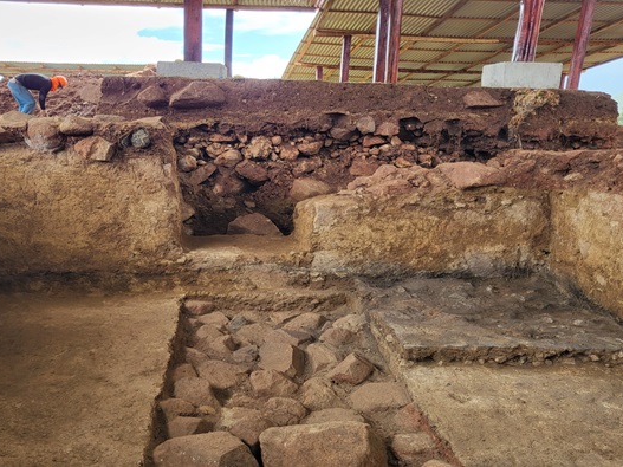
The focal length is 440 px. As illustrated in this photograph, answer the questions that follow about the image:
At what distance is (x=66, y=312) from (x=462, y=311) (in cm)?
225

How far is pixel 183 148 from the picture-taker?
3.62 meters

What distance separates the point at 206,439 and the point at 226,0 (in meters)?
8.14

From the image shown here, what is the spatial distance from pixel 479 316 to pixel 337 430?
1.35 metres

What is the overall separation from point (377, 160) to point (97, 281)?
2.49m

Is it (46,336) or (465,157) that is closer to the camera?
(46,336)

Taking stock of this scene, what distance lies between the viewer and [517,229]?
3.13 m

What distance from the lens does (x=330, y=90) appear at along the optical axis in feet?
12.7

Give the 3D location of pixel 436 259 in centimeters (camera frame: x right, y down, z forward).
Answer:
(84, 18, 309)

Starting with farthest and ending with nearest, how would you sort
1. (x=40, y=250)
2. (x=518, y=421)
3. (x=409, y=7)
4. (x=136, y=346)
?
(x=409, y=7) → (x=40, y=250) → (x=136, y=346) → (x=518, y=421)

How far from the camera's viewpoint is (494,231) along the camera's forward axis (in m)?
3.12

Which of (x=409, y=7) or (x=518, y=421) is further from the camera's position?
(x=409, y=7)

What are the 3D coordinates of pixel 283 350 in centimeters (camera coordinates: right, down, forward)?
(-15, 61, 229)

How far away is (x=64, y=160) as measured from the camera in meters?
2.60

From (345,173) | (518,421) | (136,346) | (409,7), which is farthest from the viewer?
(409,7)

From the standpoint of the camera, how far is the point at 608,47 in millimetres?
11499

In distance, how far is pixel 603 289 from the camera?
2.61 m

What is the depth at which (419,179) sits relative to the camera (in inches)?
122

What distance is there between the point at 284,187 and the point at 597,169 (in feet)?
7.12

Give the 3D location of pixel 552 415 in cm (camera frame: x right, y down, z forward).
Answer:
(90, 68, 174)

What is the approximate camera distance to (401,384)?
6.69 ft

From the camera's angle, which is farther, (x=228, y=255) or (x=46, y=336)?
(x=228, y=255)

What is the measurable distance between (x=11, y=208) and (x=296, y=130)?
2242mm
